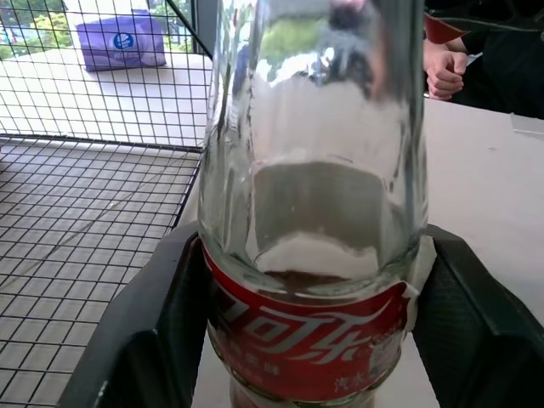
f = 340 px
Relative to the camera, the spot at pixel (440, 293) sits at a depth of 2.7 in.
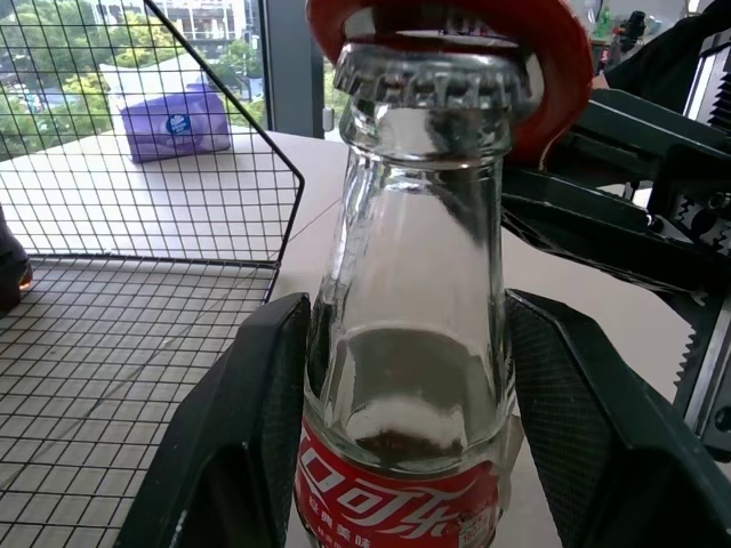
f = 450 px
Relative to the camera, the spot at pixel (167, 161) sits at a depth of 21.0 in.
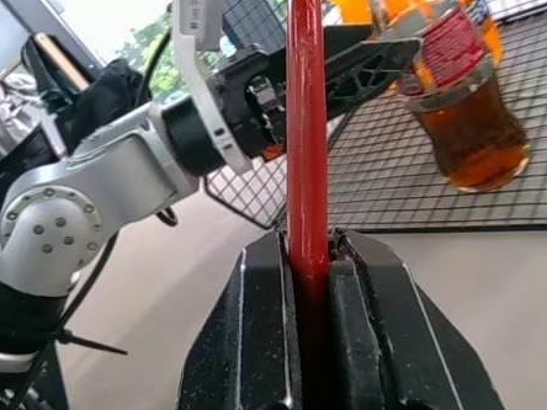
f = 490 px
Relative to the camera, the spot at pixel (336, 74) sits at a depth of 10.1 in.
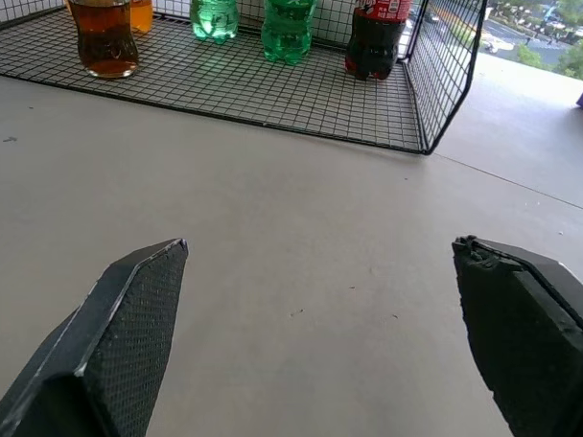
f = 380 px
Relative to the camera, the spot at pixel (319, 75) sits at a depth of 17.3 in.
